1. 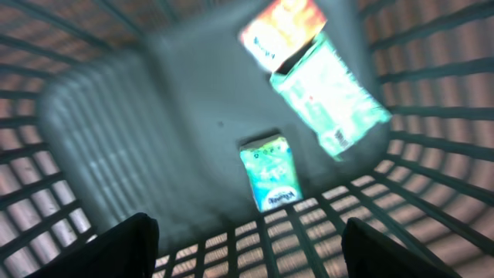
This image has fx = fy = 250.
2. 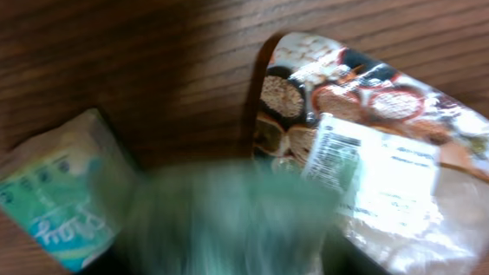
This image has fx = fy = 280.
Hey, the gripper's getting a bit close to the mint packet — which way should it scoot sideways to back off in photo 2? right
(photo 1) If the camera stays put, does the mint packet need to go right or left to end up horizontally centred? left
